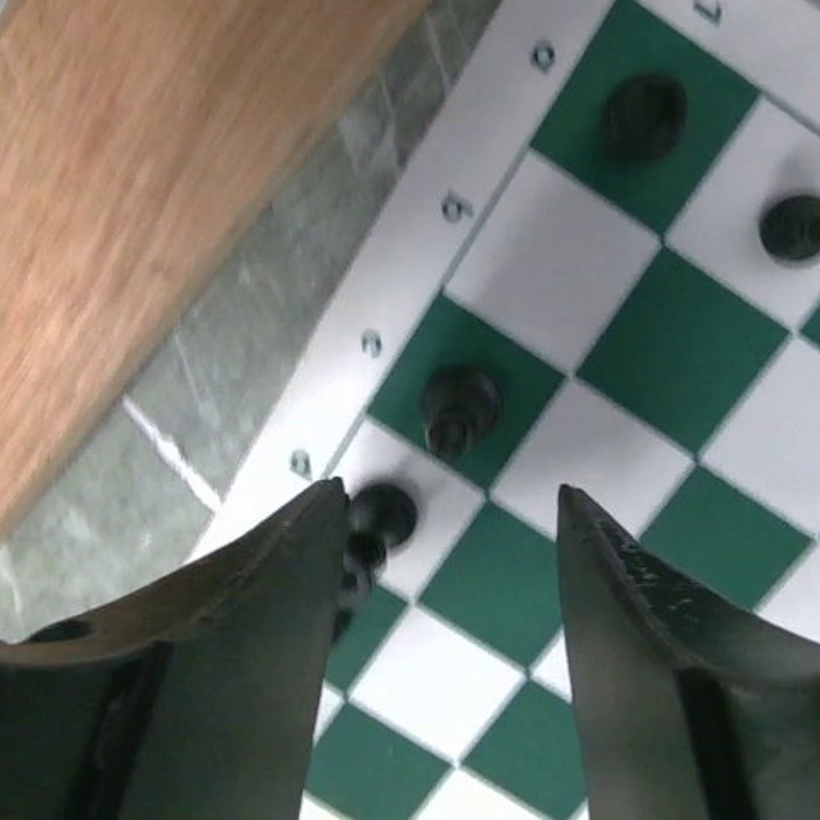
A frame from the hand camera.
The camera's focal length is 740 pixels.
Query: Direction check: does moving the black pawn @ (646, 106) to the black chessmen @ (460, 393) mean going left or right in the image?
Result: left
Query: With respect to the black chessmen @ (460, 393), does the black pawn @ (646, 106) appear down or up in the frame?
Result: up
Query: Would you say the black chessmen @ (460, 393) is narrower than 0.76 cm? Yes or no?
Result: no
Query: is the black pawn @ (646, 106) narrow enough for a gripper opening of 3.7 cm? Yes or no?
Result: yes
